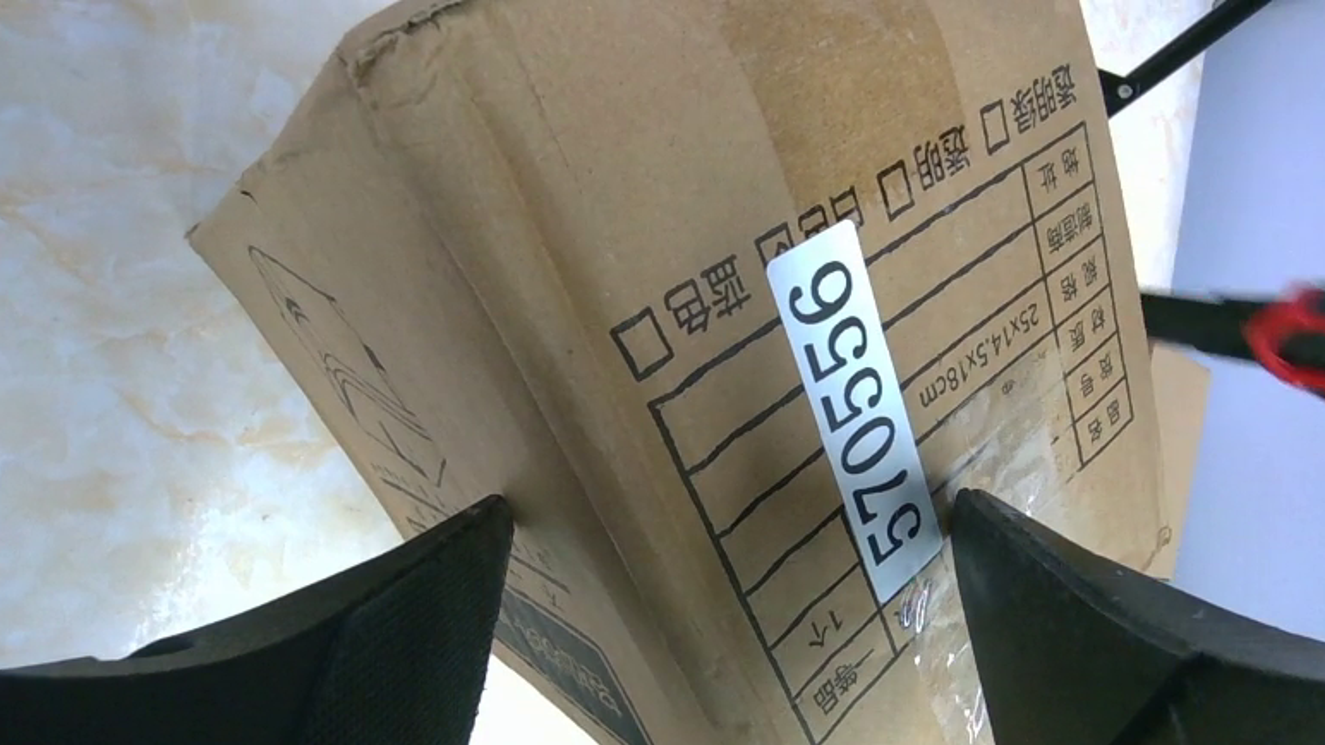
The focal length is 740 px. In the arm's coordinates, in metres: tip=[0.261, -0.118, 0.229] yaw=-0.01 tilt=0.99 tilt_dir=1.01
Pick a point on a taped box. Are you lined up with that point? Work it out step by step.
Taped box: at (538, 181)
Going straight down, the gripper lands at: (735, 508)
Gap right in the picture ≈ -0.054 m
Gap up in the picture ≈ 0.051 m
Picture right, in the arm's axes = (cos(yaw), sin(yaw)) = (cos(-0.01), sin(-0.01)) = (1.000, -0.010)
Picture up, in the arm's axes = (-sin(yaw), cos(yaw)) = (0.010, 1.000)
Move = gap right · picture right + gap up · picture up = -0.054 · (1.000, -0.010) + 0.051 · (0.010, 1.000) = (-0.053, 0.052) m
New position = tip + move = (0.261, -0.118) + (-0.053, 0.052) = (0.208, -0.066) m
Distance to move = √((-0.053)² + 0.052²) = 0.074 m
Lined up (within 0.02 m)? 0.074 ≥ 0.02, so no
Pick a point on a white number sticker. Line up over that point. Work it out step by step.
White number sticker: at (816, 273)
Going straight down, the gripper lands at: (735, 508)
Gap right in the picture ≈ -0.008 m, after correcting for the viewing angle (in raw pixels, the point is right of the landing spot)
Gap up in the picture ≈ 0.043 m
Picture right, in the arm's axes = (cos(yaw), sin(yaw)) = (cos(-0.01), sin(-0.01)) = (1.000, -0.010)
Picture up, in the arm's axes = (-sin(yaw), cos(yaw)) = (0.010, 1.000)
Move = gap right · picture right + gap up · picture up = -0.008 · (1.000, -0.010) + 0.043 · (0.010, 1.000) = (-0.008, 0.043) m
New position = tip + move = (0.261, -0.118) + (-0.008, 0.043) = (0.253, -0.075) m
Distance to move = √((-0.008)² + 0.043²) = 0.044 m
Lined up already (within 0.02 m)? 0.044 ≥ 0.02, so no
